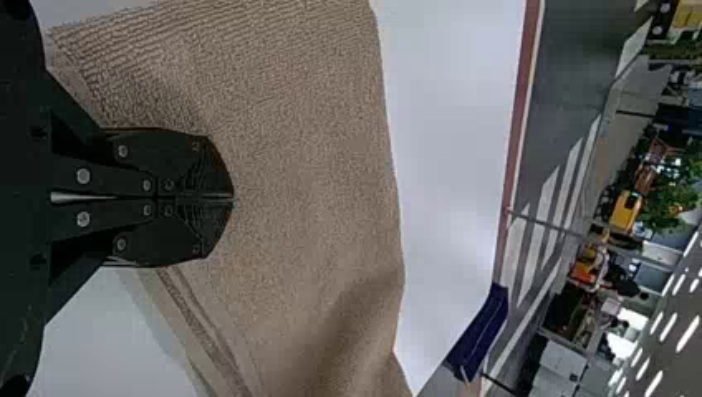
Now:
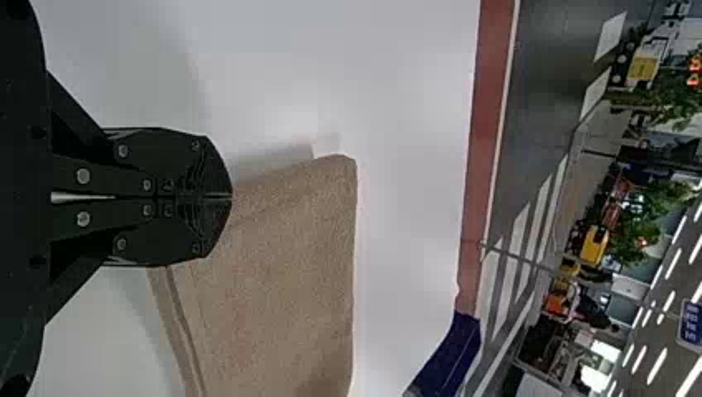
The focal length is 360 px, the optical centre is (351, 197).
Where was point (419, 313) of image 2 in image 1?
[458, 279]
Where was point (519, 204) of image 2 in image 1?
[547, 168]
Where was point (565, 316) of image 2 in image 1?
[592, 284]
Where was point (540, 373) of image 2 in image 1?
[565, 340]
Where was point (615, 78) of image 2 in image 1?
[655, 30]
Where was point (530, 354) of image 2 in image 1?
[555, 323]
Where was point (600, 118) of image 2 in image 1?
[637, 75]
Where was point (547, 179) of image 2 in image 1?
[577, 142]
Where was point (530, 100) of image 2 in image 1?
[562, 55]
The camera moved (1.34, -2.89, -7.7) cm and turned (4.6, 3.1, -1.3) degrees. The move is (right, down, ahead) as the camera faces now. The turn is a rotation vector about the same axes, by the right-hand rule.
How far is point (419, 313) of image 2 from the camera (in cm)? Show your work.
Match in image 1: (458, 279)
Lens distortion: small
Without the rotation = (458, 279) rotated by (-4.6, -3.1, 1.3) degrees = (437, 311)
Shift in x = 437 - 419 = 18 px
Pixels from centre = 437 - 351 = 86 px
Depth = (focal length * move right - pixels from centre * move ahead) / shift = (360 * 1.34 - 86 * (-7.7)) / 18 = (482.4 - (-662.2)) / 18 = 1144.6 / 18 = 63.6 cm
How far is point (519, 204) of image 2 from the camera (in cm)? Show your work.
Match in image 1: (547, 168)
Lens distortion: small
Without the rotation = (547, 168) rotated by (-4.6, -3.1, 1.3) degrees = (522, 201)
Shift in x = 522 - 519 = 3 px, too small to triangulate
Estimated depth ~ 445.6 cm
